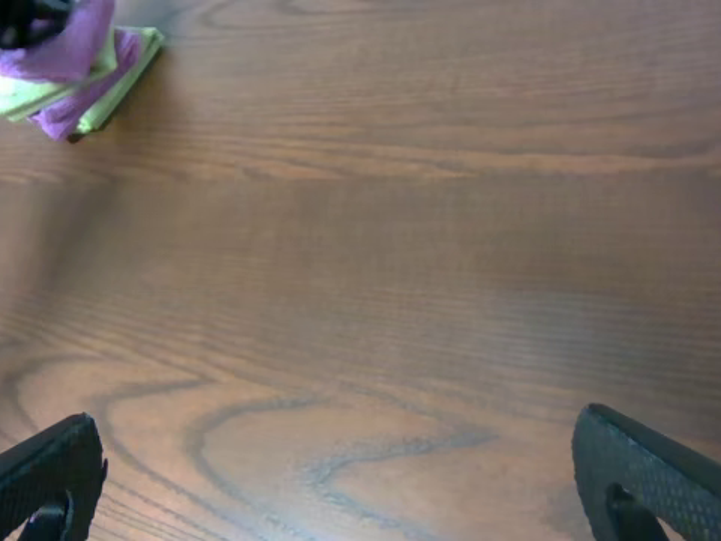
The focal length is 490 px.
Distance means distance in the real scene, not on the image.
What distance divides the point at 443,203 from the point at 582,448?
0.909ft

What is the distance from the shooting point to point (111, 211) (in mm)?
472

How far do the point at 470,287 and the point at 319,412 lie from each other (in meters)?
0.13

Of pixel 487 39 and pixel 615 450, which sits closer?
pixel 615 450

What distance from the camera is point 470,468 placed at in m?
0.28

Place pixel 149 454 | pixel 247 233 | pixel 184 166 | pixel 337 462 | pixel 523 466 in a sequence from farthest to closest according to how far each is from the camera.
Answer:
1. pixel 184 166
2. pixel 247 233
3. pixel 149 454
4. pixel 337 462
5. pixel 523 466

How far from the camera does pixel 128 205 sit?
46.7cm

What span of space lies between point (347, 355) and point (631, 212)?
0.660ft

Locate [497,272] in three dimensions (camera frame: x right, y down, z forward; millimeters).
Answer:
(88, 1, 323)

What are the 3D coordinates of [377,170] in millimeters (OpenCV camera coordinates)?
(13, -80, 393)

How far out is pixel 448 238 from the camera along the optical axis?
1.133ft

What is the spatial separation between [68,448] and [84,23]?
54.9 centimetres

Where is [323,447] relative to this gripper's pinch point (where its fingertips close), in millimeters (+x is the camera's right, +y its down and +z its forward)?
(-16, 76, 209)

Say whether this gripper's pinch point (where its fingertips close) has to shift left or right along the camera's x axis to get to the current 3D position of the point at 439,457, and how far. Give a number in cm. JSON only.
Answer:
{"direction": "right", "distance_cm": 5.2}

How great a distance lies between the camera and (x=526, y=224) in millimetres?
333

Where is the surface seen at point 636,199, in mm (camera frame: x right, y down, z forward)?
(173, -45, 319)

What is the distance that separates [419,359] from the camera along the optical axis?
0.31 meters

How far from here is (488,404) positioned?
0.944 feet

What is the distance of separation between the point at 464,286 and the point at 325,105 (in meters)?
0.23

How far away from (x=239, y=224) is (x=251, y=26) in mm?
275

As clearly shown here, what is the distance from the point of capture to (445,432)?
0.29m

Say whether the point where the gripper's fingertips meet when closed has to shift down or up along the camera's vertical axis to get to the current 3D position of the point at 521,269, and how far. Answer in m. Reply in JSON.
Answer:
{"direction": "up", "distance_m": 0.035}

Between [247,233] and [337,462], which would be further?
[247,233]

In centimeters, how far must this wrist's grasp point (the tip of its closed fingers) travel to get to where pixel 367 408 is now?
21.9

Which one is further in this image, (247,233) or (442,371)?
(247,233)

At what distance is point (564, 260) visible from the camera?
0.31 meters

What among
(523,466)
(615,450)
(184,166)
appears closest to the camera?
(615,450)
